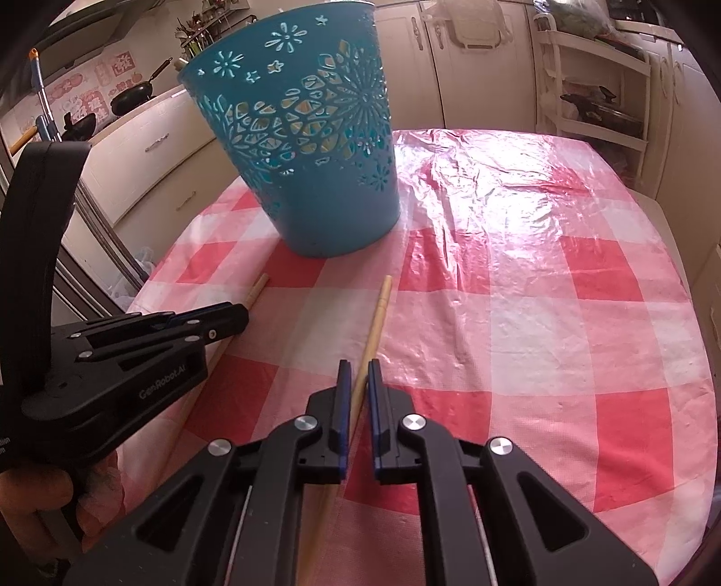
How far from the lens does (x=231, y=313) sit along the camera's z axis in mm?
159

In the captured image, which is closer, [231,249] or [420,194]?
[420,194]

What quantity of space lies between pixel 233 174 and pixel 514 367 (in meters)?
1.615

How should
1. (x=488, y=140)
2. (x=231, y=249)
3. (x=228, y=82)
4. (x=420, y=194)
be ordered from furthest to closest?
(x=488, y=140), (x=231, y=249), (x=420, y=194), (x=228, y=82)

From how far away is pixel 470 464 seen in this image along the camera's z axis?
0.063 m

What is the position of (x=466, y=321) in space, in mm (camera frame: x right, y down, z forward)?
(54, 10, 136)

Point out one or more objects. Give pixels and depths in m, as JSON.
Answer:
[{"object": "checked tablecloth", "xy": [518, 316], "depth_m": 0.128}]

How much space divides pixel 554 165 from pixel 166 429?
1.310 ft

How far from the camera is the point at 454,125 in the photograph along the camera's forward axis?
0.871 m

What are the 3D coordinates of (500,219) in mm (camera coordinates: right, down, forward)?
(102, -59, 177)

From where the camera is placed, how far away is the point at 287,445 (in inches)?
2.60

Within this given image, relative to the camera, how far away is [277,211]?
6.64 inches

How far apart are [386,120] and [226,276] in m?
0.173

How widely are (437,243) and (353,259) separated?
58 millimetres

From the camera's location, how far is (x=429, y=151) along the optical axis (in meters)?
0.269

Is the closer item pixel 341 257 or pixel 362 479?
pixel 362 479

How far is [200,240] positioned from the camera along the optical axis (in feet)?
0.894

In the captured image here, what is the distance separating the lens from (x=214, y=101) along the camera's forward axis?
100 mm
